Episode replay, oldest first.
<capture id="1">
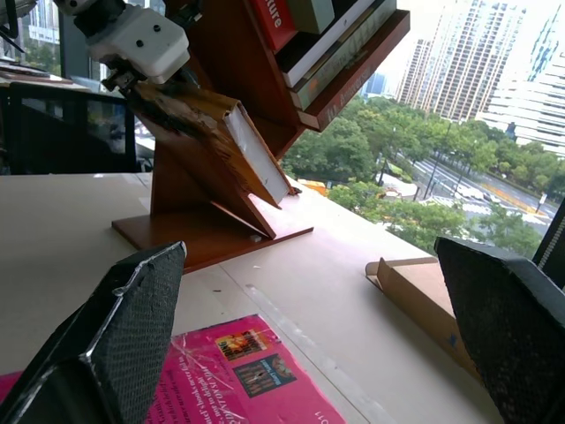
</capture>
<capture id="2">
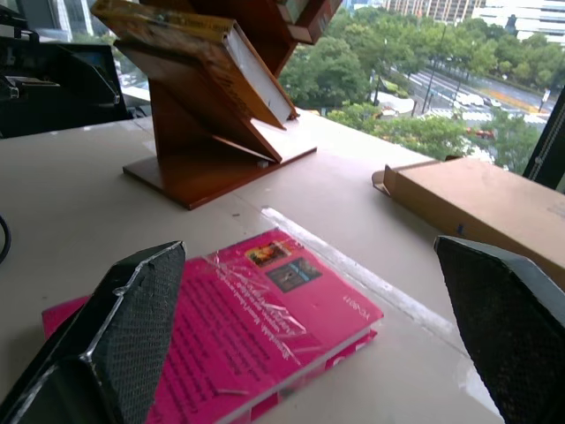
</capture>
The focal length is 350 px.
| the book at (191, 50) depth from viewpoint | 12.9 inches |
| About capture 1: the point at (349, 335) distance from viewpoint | 14.0 inches |
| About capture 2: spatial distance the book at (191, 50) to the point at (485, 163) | 16.4 inches |
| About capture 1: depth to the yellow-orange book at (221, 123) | 11.0 inches |
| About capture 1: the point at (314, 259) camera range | 19.6 inches |
